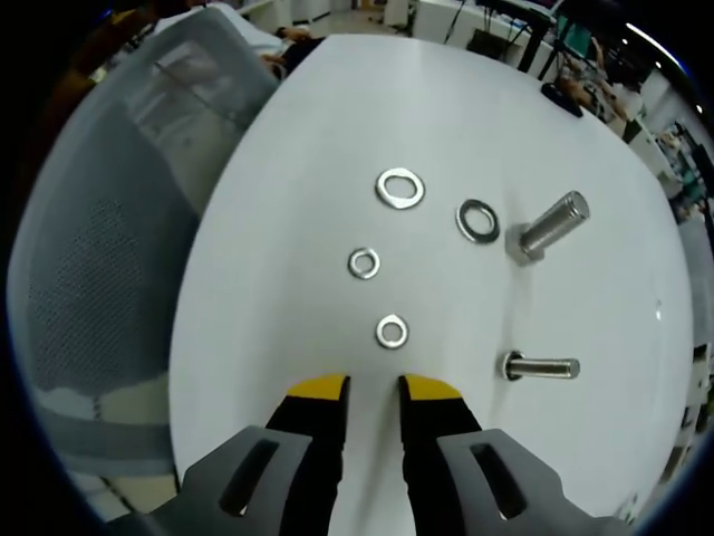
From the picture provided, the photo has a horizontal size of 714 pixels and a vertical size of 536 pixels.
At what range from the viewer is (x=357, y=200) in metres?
0.157

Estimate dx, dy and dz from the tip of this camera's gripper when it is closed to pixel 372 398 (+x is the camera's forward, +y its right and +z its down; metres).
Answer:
(-0.006, 0.000, 0.008)

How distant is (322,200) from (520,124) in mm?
258

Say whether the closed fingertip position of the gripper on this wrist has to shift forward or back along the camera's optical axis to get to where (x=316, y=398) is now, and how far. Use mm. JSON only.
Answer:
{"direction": "back", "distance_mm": 44}

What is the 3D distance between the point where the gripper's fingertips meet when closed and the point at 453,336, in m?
0.054

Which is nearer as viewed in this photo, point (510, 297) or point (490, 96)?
point (510, 297)

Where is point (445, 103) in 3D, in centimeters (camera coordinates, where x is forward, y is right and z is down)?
(20.0, 8.8, -18.6)

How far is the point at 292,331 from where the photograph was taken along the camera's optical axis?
131 millimetres

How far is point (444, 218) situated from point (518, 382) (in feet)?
0.405

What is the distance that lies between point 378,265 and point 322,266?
0.111ft

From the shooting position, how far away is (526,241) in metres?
0.133

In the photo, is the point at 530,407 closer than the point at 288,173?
Yes

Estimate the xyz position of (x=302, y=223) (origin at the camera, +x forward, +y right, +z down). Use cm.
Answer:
(15.1, -4.1, -3.3)

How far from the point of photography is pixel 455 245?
5.81 inches

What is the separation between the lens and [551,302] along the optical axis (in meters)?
0.136

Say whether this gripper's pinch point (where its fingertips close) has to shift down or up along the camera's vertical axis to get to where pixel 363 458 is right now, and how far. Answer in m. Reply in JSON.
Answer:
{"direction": "down", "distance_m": 0.047}

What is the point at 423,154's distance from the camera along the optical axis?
17.2 centimetres

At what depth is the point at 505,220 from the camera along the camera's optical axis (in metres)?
0.155

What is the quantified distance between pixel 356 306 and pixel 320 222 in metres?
0.060

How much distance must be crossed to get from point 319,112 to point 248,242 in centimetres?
14.7

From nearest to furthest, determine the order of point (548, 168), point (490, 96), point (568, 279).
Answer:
point (568, 279) < point (548, 168) < point (490, 96)

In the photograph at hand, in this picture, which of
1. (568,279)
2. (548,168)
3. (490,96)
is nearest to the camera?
(568,279)

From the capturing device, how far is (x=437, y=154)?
172mm

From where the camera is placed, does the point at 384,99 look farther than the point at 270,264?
Yes

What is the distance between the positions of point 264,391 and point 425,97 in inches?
11.90

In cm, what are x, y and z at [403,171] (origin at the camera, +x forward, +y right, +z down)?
(16.4, 2.8, -7.6)

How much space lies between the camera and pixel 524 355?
12.4 cm
